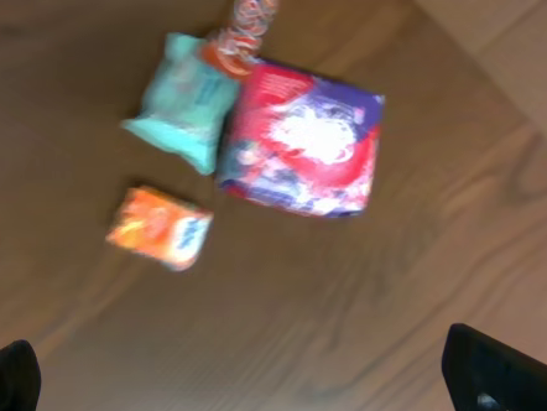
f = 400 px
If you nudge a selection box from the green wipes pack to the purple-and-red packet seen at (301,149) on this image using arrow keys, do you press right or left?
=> right
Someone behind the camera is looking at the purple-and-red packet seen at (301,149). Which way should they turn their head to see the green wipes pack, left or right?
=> left
